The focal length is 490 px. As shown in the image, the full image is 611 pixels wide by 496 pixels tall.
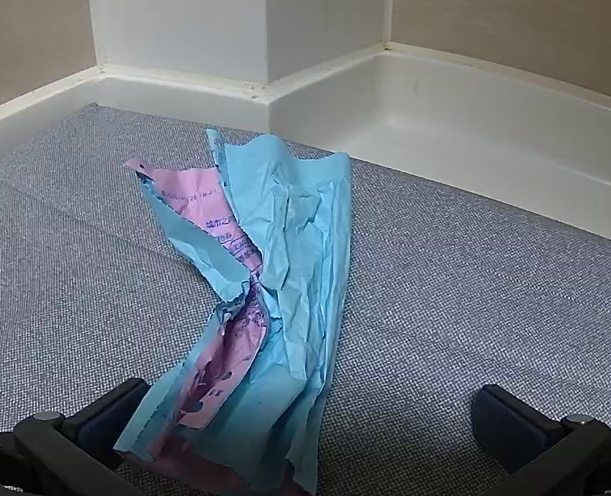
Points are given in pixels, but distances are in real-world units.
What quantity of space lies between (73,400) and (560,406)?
0.18 m

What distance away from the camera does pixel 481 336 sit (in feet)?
0.59

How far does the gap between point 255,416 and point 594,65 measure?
31.5 cm

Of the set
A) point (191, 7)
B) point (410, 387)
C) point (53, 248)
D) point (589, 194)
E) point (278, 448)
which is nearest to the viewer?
point (278, 448)

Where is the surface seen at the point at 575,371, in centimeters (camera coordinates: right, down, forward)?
(10.3, 4.6, 16.4)

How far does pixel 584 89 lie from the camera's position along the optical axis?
291 millimetres

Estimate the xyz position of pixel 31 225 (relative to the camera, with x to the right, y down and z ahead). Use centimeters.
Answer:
(-14.6, -1.3, 23.4)

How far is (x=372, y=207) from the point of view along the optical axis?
23.6 centimetres

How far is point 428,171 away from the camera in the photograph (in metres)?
0.35

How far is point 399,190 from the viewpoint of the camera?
0.804 ft

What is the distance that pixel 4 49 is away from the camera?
255mm

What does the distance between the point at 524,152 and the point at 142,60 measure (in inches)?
10.96

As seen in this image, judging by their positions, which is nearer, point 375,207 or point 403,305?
point 403,305

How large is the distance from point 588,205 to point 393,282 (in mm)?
203

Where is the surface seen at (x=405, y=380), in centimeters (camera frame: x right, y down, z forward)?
(3.5, 4.6, 16.7)

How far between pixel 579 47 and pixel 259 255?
0.28 m

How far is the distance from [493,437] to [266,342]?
0.226 ft

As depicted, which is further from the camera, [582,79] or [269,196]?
[582,79]

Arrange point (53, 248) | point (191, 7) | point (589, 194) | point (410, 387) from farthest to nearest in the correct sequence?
1. point (589, 194)
2. point (191, 7)
3. point (53, 248)
4. point (410, 387)

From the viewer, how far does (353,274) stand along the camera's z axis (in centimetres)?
20.6

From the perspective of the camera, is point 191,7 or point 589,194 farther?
point 589,194

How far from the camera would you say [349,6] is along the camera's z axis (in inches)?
12.01

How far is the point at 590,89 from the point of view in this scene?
0.29m
